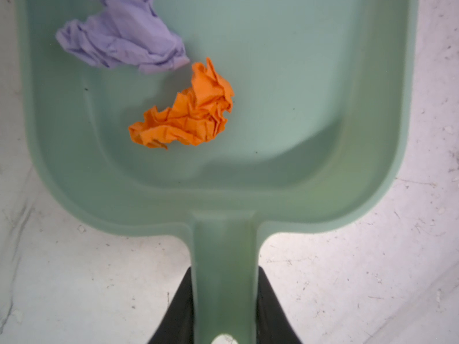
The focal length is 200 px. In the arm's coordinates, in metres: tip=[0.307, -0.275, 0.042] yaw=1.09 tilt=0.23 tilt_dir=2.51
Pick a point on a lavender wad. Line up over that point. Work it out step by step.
Lavender wad: at (121, 38)
Going straight down, the gripper lands at: (224, 281)
Gap right in the picture: about -0.042 m
Gap up in the picture: about 0.100 m
Picture right, in the arm's axes = (cos(yaw), sin(yaw)) = (cos(1.09), sin(1.09)) = (0.462, 0.887)
Picture up, in the arm's axes = (-sin(yaw), cos(yaw)) = (-0.887, 0.462)
Move = gap right * picture right + gap up * picture up = -0.042 * (0.462, 0.887) + 0.100 * (-0.887, 0.462) = (-0.108, 0.009) m
Goal = tip + move = (0.307, -0.275) + (-0.108, 0.009) = (0.199, -0.266) m
Length of the move = sqrt((-0.108)^2 + 0.009^2) = 0.108 m
Lined up before moving (within 0.02 m)? 0.108 >= 0.02, so no
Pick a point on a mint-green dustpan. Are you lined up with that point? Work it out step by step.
Mint-green dustpan: at (299, 122)
Going straight down, the gripper lands at: (224, 281)
Gap right in the picture: about 0.038 m
Gap up in the picture: about 0.068 m
Picture right, in the arm's axes = (cos(yaw), sin(yaw)) = (cos(1.09), sin(1.09)) = (0.462, 0.887)
Picture up, in the arm's axes = (-sin(yaw), cos(yaw)) = (-0.887, 0.462)
Move = gap right * picture right + gap up * picture up = 0.038 * (0.462, 0.887) + 0.068 * (-0.887, 0.462) = (-0.043, 0.065) m
Goal = tip + move = (0.307, -0.275) + (-0.043, 0.065) = (0.264, -0.210) m
Length of the move = sqrt((-0.043)^2 + 0.065^2) = 0.078 m
Lined up (within 0.02 m)? 0.078 >= 0.02, so no
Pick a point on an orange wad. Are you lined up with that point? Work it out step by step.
Orange wad: at (188, 117)
Going straight down, the gripper lands at: (224, 281)
Gap right in the picture: about -0.016 m
Gap up in the picture: about 0.071 m
Picture right, in the arm's axes = (cos(yaw), sin(yaw)) = (cos(1.09), sin(1.09)) = (0.462, 0.887)
Picture up, in the arm's axes = (-sin(yaw), cos(yaw)) = (-0.887, 0.462)
Move = gap right * picture right + gap up * picture up = -0.016 * (0.462, 0.887) + 0.071 * (-0.887, 0.462) = (-0.070, 0.019) m
Goal = tip + move = (0.307, -0.275) + (-0.070, 0.019) = (0.237, -0.256) m
Length of the move = sqrt((-0.070)^2 + 0.019^2) = 0.073 m
Lined up (within 0.02 m)? 0.073 >= 0.02, so no
